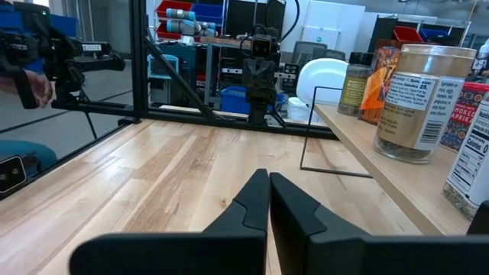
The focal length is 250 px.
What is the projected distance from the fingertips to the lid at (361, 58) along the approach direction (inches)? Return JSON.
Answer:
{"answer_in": 13.1}
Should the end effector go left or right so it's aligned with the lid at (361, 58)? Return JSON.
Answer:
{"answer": "right"}
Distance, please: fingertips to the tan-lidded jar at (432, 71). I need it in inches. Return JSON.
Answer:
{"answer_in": 8.1}
